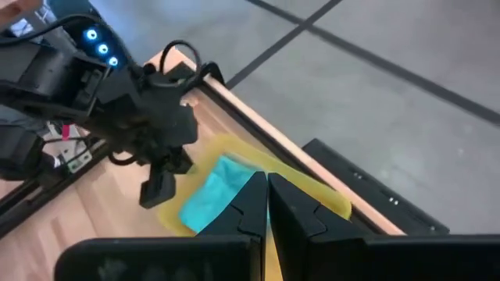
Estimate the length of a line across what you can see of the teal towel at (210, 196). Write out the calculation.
Real size: about 14.4 cm
Edge pixels: (187, 225), (238, 163)
Apparent size = sqrt((238 - 187)^2 + (225 - 163)^2) = 80 px
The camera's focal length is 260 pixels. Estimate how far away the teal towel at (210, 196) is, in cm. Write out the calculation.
Distance from the camera = focal length * real size / apparent size = 260 * 14.4 / 80 = 46.8 cm
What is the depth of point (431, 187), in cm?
118.1
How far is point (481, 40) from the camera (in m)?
1.55
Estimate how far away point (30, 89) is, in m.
0.24
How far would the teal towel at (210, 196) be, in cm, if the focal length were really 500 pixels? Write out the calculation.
Distance from the camera = focal length * real size / apparent size = 500 * 14.4 / 80 = 90.0 cm
